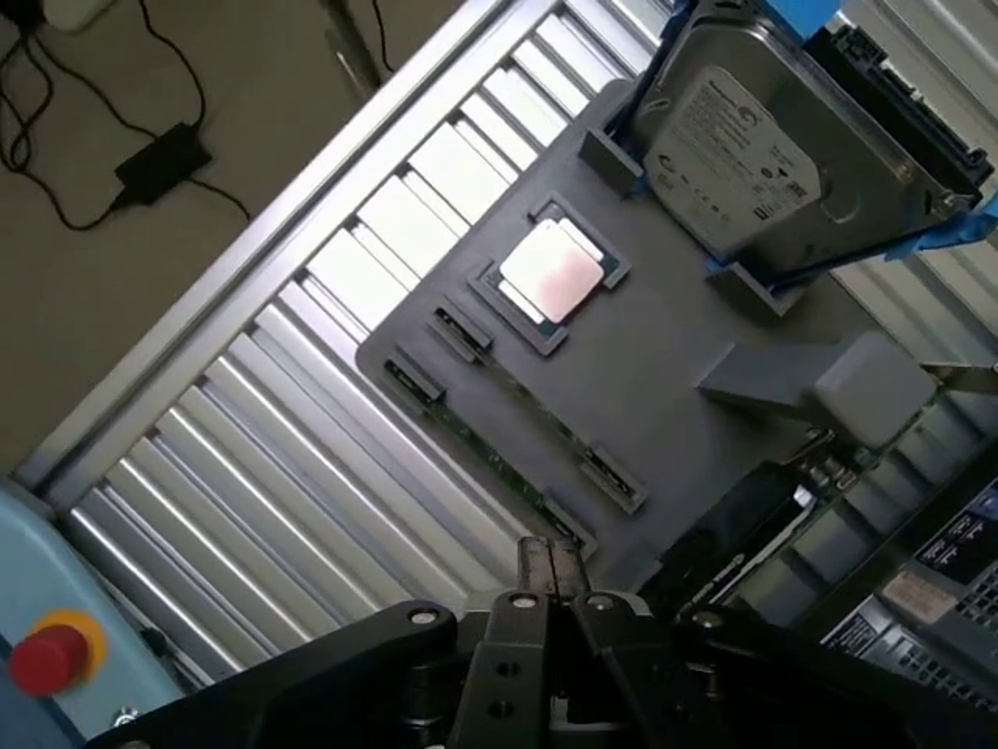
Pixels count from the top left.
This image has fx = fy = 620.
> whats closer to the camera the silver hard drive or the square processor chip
The silver hard drive.
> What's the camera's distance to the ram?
325 mm.
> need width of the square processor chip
43 mm.
